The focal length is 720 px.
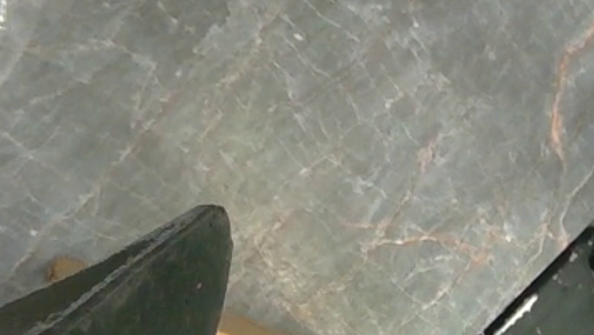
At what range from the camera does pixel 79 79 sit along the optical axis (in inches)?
15.02

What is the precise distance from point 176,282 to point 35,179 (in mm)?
270

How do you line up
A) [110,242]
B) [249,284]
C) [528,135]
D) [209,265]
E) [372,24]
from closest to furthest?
[209,265] < [110,242] < [249,284] < [372,24] < [528,135]

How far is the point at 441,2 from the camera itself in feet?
1.503

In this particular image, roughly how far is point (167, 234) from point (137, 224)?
0.884ft

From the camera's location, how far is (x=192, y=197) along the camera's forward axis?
0.401 m

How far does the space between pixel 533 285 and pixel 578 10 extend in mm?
204

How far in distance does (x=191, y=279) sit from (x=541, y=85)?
0.410m

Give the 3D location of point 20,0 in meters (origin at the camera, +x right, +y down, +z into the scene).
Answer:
(-0.128, -0.080, 0.371)

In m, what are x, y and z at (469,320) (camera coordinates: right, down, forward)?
(0.113, 0.100, 0.465)

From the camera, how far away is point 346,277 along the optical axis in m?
0.433

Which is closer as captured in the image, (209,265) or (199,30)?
(209,265)

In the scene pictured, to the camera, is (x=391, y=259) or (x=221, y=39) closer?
(x=221, y=39)

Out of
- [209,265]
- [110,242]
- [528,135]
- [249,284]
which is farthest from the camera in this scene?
[528,135]

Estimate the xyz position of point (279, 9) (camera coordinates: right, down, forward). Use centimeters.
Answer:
(-0.9, -9.1, 41.8)

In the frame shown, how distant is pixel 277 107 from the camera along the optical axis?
1.370 feet

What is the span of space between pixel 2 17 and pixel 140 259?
28.8 centimetres

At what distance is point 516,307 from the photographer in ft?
1.577

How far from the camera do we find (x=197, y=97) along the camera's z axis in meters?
0.402

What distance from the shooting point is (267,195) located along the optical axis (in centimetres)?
41.6

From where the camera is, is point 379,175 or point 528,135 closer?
point 379,175

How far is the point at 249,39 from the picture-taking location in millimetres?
412

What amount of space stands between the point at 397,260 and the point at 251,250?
93mm
